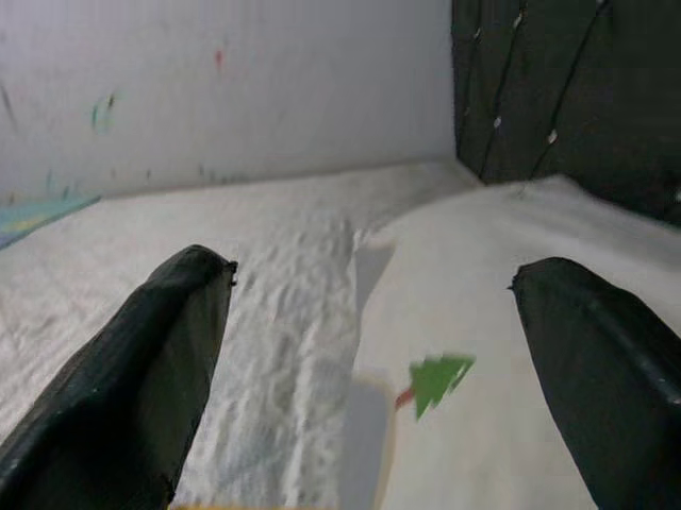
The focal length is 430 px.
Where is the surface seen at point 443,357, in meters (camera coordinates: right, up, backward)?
(0.065, -0.068, -0.279)

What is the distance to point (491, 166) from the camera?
0.953 metres

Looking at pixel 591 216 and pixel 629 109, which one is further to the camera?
pixel 629 109

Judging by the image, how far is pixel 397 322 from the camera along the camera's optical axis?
34.2cm

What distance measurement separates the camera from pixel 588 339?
75 mm

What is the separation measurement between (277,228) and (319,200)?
19.5 centimetres

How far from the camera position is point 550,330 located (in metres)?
0.088

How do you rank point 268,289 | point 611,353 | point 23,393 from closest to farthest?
point 611,353 < point 23,393 < point 268,289

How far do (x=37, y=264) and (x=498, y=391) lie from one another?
41.30 inches

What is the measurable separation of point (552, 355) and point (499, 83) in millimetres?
871

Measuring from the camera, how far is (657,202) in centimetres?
42.6

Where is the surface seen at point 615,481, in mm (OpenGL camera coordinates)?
(44, -37, -70)

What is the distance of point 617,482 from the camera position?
0.070m

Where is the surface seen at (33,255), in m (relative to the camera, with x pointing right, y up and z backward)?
(-0.723, -0.008, -1.024)

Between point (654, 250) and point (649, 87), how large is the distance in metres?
0.217

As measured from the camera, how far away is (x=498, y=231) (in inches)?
14.77

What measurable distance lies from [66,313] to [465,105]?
39.35 inches

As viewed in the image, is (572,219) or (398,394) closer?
(398,394)

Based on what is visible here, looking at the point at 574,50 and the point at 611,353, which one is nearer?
the point at 611,353

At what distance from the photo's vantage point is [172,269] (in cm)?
8.2

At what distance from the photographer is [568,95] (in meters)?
0.577

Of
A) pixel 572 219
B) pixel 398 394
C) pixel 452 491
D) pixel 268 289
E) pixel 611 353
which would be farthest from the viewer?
pixel 268 289

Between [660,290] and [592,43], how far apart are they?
0.387m
